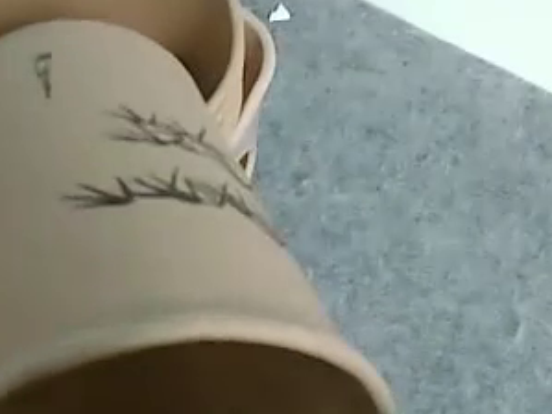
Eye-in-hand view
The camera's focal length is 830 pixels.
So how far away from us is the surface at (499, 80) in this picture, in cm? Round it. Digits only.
43
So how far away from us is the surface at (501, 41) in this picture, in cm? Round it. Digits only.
42
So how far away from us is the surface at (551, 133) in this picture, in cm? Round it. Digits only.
41
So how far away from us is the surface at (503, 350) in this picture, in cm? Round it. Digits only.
36
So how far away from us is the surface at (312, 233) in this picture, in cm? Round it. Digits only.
38
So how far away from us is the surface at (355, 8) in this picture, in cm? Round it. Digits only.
44
